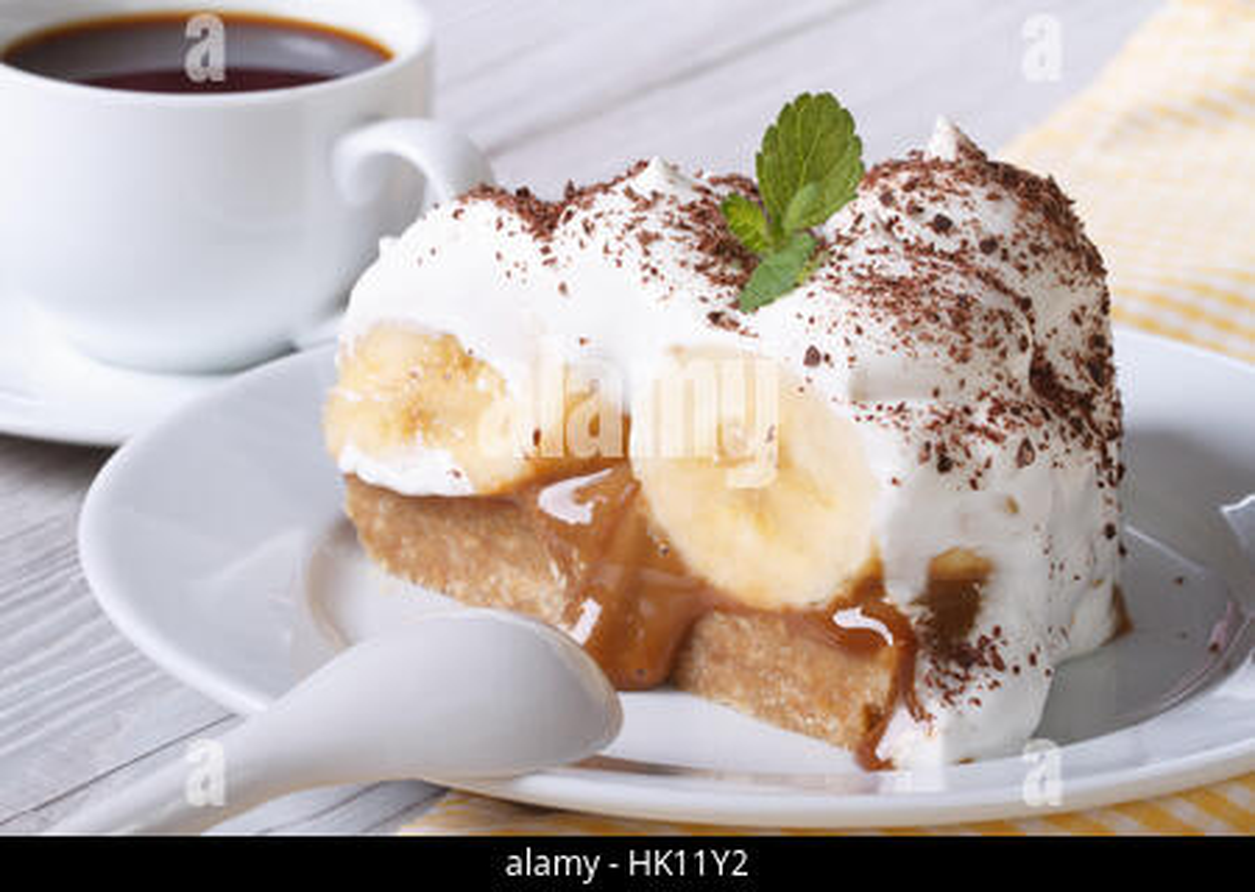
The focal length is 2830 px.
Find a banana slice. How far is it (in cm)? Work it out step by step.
Pixel: (467, 411)
Opposite edges: (336, 386), (623, 444)
Size in the image = √((623 - 336)² + (444 - 386)²) = 293 px
Real size ≈ 4.3 cm
Distance from the camera = focal length × real size / size in the image = 2830 × 4.3 / 293 = 41.5 cm
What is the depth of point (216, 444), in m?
0.441
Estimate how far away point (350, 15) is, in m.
0.519
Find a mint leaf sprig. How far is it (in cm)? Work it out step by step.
Pixel: (796, 193)
Opposite edges: (751, 310), (832, 96)
Size in the image = √((832 - 751)² + (310 - 96)²) = 229 px
Real size ≈ 3.2 cm
Distance from the camera = focal length × real size / size in the image = 2830 × 3.2 / 229 = 39.5 cm
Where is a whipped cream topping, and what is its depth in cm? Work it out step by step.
Pixel: (863, 338)
Opposite edges: (433, 210), (1114, 505)
Size in the image = √((1114 - 433)² + (505 - 210)²) = 742 px
Real size ≈ 10.3 cm
Distance from the camera = focal length × real size / size in the image = 2830 × 10.3 / 742 = 39.3 cm
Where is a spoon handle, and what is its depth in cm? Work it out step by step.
Pixel: (182, 795)
Opposite edges: (46, 834), (271, 765)
Size in the image = √((271 - 46)² + (834 - 765)²) = 235 px
Real size ≈ 2.7 cm
Distance from the camera = focal length × real size / size in the image = 2830 × 2.7 / 235 = 32.5 cm
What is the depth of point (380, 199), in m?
0.497
